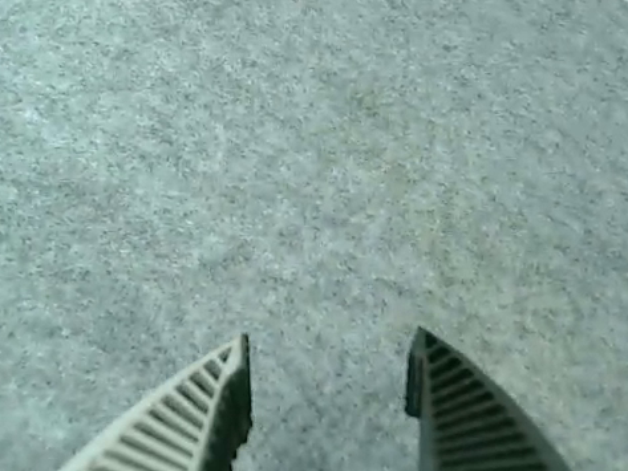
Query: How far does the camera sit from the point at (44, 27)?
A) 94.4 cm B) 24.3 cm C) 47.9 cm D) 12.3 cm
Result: B)
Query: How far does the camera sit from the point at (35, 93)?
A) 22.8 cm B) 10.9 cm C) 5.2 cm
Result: A)
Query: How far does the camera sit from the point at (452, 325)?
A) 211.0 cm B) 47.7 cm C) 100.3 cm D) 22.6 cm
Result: D)
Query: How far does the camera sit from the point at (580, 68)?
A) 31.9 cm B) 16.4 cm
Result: A)
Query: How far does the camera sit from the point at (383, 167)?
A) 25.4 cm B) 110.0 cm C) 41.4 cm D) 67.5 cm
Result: A)
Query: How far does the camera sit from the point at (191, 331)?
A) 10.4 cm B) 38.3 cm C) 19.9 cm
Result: C)
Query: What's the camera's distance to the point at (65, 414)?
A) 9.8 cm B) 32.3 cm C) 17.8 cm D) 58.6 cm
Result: C)
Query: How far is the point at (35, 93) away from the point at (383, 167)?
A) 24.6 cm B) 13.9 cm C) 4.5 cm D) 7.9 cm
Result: B)
